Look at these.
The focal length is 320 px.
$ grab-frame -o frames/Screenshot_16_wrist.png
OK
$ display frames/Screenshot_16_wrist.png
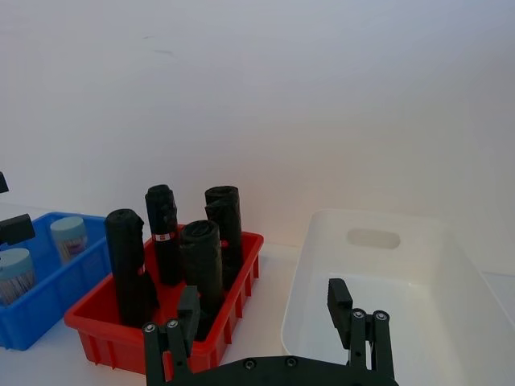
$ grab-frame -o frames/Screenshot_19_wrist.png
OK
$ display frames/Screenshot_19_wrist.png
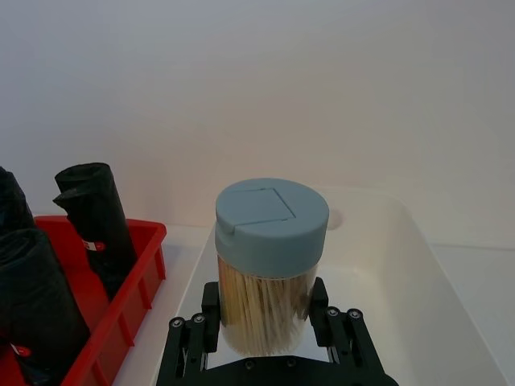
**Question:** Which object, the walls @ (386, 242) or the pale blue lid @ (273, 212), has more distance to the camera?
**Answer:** The walls.

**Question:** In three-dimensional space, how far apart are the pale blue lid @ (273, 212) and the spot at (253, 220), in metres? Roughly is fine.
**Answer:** 0.01 metres.

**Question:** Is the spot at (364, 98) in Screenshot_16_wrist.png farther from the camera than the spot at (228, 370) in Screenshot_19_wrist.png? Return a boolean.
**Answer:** True

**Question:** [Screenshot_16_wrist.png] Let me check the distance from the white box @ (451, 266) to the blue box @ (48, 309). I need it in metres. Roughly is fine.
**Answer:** 0.54 metres.

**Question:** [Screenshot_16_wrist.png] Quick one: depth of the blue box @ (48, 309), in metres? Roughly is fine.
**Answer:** 0.42 metres.

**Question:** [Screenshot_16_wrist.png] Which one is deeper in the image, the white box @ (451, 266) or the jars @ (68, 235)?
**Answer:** The jars.

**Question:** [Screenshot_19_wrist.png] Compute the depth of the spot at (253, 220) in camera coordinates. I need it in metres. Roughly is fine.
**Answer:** 0.12 metres.

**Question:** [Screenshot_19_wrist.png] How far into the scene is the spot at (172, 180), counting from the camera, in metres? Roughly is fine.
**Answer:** 0.47 metres.

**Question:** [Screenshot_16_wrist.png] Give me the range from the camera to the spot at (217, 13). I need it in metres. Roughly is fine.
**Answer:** 0.50 metres.

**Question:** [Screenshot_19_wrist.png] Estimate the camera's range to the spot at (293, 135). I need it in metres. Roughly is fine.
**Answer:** 0.40 metres.

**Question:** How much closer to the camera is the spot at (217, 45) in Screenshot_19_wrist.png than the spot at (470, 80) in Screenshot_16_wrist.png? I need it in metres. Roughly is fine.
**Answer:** 0.07 metres.

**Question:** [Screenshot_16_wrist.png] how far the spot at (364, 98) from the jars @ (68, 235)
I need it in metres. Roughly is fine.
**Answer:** 0.52 metres.

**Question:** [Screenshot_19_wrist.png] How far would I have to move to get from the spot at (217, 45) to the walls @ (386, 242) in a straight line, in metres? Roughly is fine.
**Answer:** 0.30 metres.

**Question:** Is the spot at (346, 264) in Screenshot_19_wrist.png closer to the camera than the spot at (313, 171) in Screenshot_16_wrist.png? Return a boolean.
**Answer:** True

